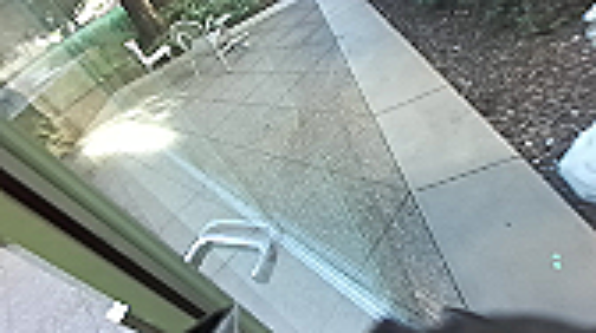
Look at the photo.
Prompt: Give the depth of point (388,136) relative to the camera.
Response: Close to 63.3 inches.

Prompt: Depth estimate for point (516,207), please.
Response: About 43.3 inches from the camera.

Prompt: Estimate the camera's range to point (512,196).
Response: Close to 44.7 inches.

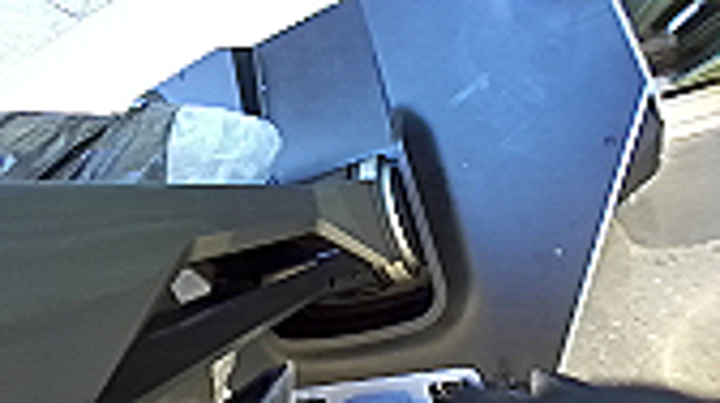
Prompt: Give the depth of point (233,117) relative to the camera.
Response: Close to 11.3 inches.

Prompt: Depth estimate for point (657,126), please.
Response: About 13.4 inches from the camera.

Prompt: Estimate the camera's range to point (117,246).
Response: Close to 4.7 inches.

